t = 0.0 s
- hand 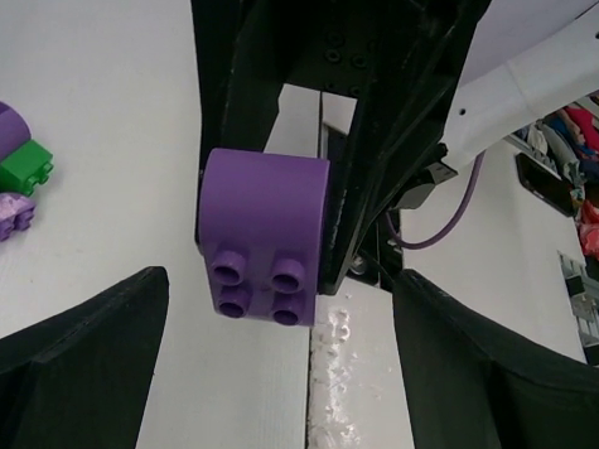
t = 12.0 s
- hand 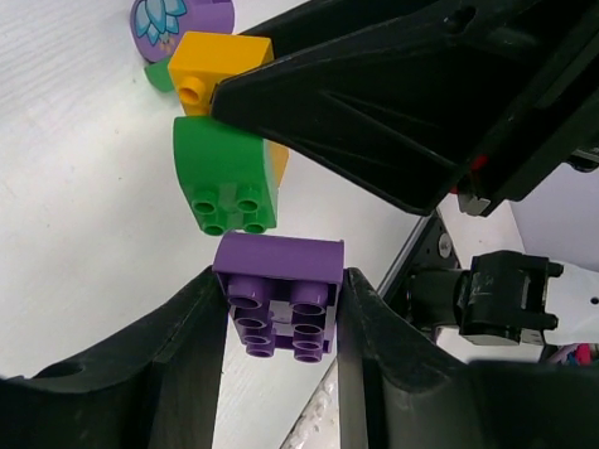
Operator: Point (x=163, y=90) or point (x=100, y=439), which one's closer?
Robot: Point (x=100, y=439)
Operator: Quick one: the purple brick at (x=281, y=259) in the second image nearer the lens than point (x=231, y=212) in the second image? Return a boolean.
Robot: True
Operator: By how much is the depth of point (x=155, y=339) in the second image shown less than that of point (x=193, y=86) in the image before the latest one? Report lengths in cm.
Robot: 43.9 centimetres
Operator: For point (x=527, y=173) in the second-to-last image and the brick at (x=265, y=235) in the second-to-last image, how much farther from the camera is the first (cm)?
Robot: 77.6 centimetres
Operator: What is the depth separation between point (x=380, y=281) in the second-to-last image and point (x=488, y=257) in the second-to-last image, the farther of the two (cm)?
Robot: 15.8 centimetres
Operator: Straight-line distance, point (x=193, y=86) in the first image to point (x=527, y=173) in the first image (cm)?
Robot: 65.4 centimetres
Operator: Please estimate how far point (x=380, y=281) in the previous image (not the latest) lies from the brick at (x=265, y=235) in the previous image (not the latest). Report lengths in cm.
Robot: 44.9 centimetres
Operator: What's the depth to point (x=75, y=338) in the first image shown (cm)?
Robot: 9.0 centimetres
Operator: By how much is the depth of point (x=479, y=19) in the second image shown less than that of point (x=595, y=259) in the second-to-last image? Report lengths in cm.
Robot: 281.6 centimetres
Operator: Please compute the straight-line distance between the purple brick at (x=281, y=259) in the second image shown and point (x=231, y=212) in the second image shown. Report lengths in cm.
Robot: 6.7 centimetres
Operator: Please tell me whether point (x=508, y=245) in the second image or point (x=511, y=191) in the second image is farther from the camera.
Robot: Point (x=508, y=245) in the second image
